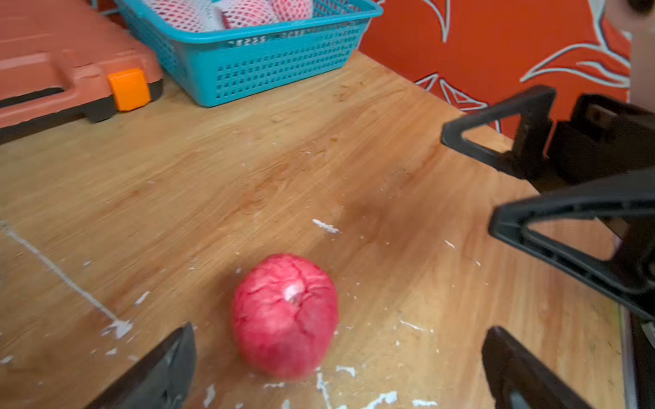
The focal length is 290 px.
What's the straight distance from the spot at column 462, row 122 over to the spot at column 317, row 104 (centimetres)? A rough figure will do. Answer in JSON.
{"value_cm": 27}
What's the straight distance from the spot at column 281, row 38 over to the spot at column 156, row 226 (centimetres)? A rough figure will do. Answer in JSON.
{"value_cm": 25}
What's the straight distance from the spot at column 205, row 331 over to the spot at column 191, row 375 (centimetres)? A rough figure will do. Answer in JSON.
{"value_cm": 13}
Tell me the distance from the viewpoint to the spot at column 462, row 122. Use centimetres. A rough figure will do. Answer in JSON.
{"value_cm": 20}
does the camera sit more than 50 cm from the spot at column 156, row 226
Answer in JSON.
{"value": false}
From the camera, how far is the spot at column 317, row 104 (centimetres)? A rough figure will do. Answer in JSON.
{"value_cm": 43}
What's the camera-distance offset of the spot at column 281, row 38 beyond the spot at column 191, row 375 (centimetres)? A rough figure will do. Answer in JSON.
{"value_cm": 25}
